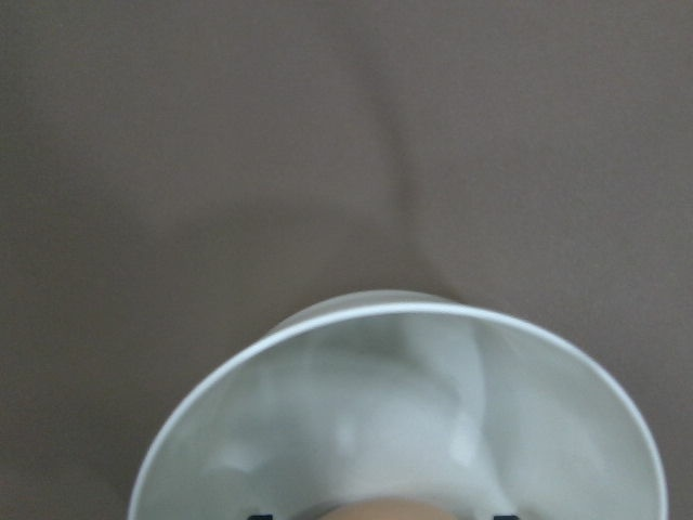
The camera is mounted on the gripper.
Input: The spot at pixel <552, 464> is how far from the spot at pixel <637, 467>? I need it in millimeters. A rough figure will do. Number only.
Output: 23
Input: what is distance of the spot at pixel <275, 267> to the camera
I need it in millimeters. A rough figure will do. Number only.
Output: 141
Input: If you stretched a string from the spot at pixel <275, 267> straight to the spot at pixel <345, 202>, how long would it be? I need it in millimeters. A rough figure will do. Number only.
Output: 27
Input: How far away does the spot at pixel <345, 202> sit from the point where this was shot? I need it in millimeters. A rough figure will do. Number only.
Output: 137
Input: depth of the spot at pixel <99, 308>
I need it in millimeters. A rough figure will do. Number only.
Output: 141
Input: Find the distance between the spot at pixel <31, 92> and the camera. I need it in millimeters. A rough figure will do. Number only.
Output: 127
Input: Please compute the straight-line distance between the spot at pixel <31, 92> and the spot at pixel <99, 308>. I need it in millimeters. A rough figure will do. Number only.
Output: 58
